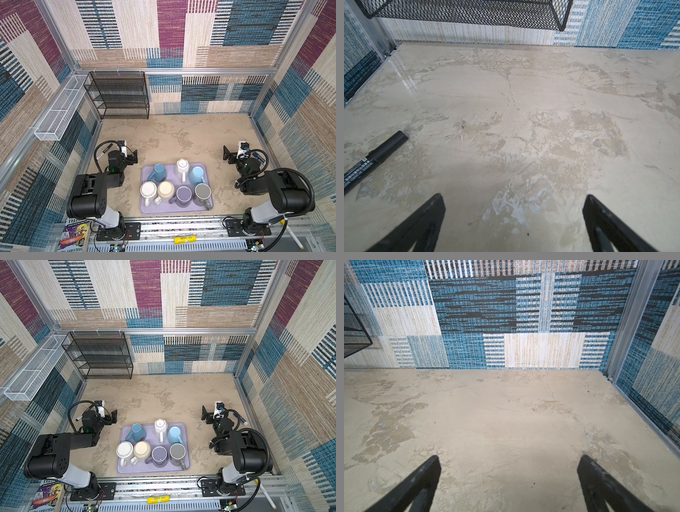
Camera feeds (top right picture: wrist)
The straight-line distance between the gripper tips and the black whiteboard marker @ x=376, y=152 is 0.176 metres.
